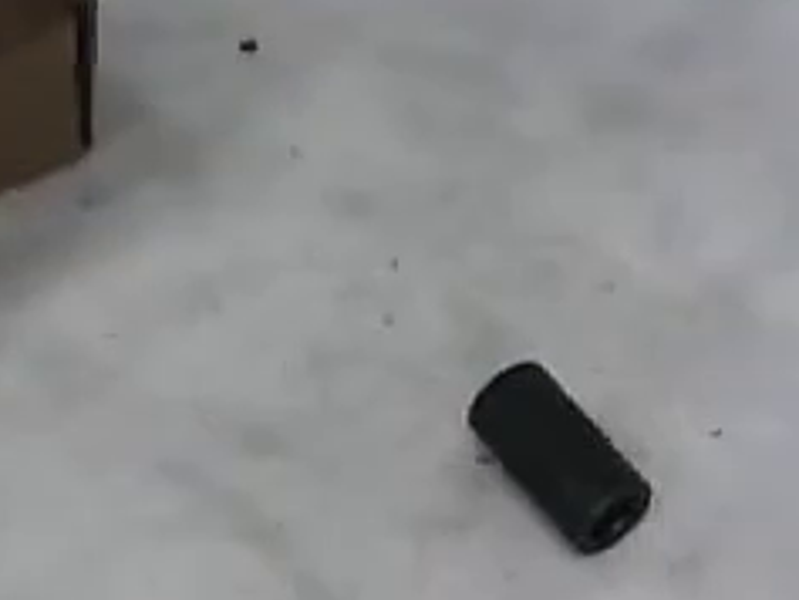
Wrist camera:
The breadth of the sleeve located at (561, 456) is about 1.9 centimeters.
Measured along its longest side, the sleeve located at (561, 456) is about 3.9 centimeters.
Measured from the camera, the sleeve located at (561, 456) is 30.0 centimeters away.
